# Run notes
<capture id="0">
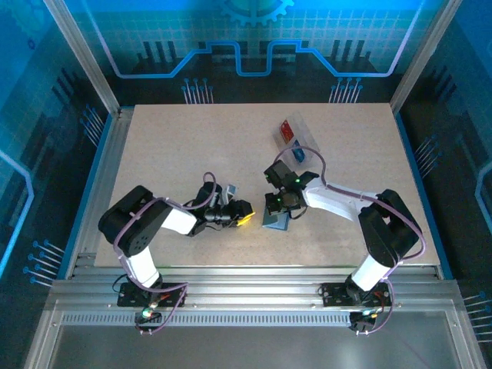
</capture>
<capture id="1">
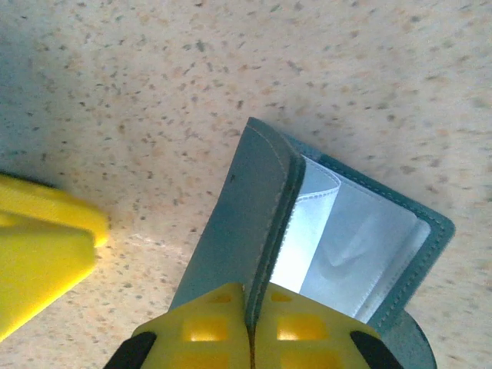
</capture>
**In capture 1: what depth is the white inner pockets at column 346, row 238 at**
approx. 0.125 m

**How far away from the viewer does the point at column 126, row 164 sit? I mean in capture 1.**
approx. 0.141 m

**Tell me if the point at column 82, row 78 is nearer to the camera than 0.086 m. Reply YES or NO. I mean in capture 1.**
NO

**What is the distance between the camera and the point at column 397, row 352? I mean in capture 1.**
approx. 0.128 m

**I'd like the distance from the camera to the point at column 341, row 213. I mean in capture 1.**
approx. 0.123 m

